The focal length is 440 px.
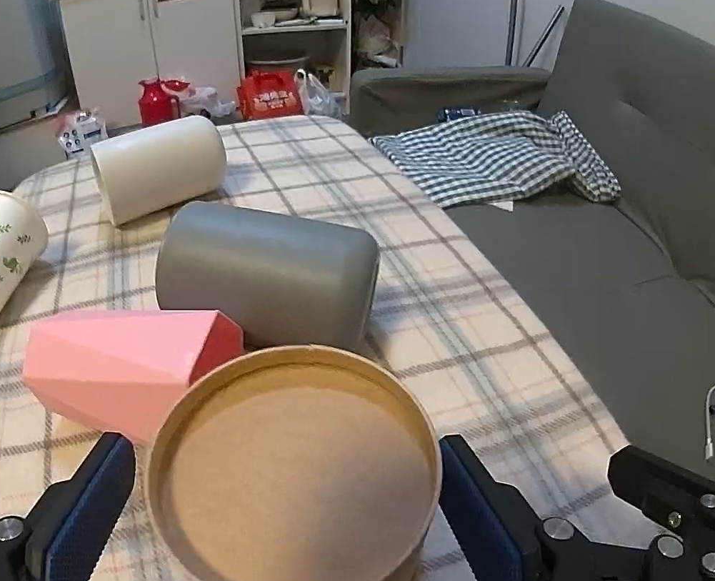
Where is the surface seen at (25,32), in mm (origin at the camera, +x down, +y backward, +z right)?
(-1027, -1088, -1178)

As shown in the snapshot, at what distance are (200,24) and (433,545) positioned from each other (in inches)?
72.75

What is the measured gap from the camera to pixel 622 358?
1.758ft

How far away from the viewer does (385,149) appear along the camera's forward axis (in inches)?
34.36

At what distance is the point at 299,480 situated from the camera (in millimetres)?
105

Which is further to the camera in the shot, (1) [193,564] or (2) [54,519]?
(1) [193,564]

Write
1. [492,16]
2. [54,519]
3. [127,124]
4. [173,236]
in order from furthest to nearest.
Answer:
[127,124]
[492,16]
[173,236]
[54,519]

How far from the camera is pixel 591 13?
0.818 m

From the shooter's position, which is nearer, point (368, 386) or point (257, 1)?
point (368, 386)

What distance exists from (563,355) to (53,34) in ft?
6.703

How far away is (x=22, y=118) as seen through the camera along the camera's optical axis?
4.246ft

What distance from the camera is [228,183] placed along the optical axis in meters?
0.378

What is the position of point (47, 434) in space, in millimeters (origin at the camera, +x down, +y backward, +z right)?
(74, -178, -159)

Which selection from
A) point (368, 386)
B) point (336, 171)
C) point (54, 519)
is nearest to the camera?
point (54, 519)

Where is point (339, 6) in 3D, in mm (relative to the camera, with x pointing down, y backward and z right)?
(-1295, -1704, -24)

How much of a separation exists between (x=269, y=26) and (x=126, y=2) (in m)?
0.619

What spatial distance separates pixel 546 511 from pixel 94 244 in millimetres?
352

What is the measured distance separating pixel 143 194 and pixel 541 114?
42.69 inches

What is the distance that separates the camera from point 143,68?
146.9 centimetres

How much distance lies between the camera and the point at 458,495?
0.315 ft

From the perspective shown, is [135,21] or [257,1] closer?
[135,21]

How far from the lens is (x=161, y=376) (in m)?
0.147

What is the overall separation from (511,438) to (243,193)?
28.3 centimetres
